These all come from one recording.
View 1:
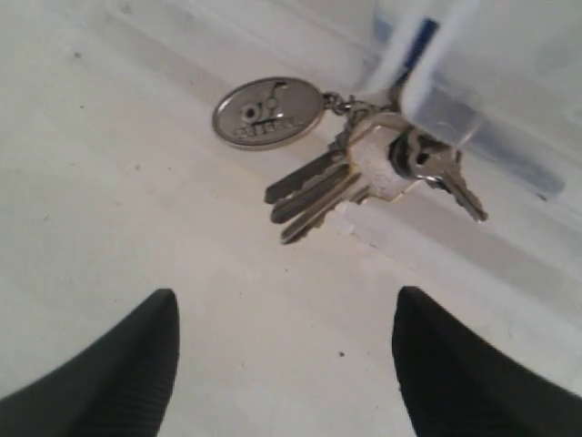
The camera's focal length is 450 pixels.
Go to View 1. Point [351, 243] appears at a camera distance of 9.2 inches.
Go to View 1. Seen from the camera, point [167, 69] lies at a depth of 10.1 inches.
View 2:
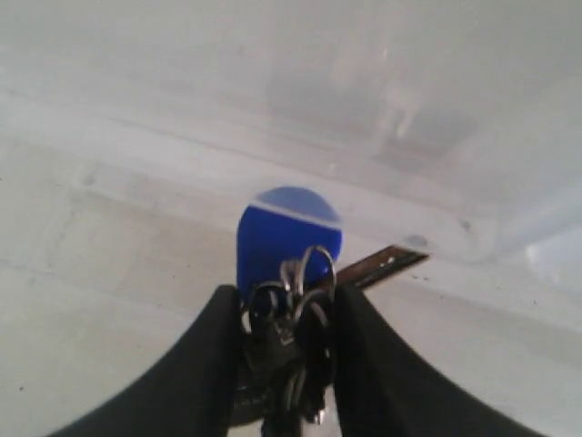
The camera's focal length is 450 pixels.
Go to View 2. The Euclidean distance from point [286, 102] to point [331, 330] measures 6.2 inches.
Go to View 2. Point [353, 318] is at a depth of 3.9 inches.
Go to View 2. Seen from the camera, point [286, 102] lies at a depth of 9.6 inches.
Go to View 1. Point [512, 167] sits 9.2 inches from the camera.
